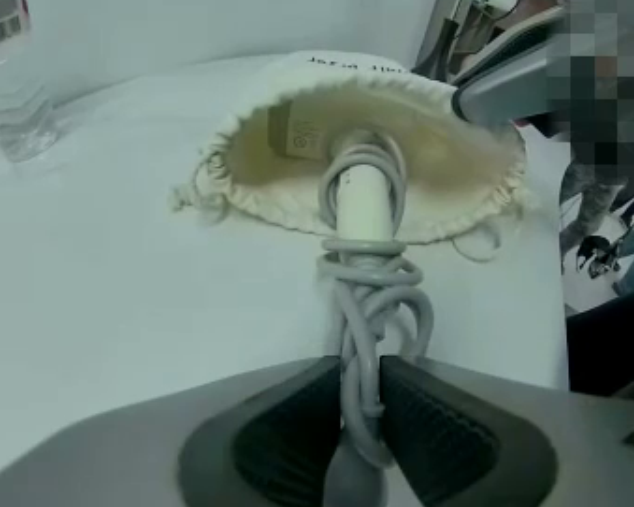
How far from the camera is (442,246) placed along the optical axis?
20.1cm

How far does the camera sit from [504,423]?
5.6 centimetres

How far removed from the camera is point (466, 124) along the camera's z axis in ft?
0.503

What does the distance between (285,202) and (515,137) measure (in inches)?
6.51

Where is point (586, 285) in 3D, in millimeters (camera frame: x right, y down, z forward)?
(1718, 255, 1347)

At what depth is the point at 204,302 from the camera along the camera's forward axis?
0.503ft

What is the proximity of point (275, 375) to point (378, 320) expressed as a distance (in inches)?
1.86

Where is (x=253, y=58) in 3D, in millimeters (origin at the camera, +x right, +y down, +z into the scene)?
(-117, -325, 414)

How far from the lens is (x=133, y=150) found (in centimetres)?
22.3

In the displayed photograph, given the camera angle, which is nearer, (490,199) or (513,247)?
(490,199)

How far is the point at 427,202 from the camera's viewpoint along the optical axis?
0.204 metres

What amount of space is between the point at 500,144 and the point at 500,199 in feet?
0.131

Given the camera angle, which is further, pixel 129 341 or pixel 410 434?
pixel 129 341

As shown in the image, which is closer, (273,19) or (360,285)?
(360,285)

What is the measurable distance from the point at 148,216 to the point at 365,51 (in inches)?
29.90

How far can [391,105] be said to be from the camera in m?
0.151

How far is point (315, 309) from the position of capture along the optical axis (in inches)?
6.25
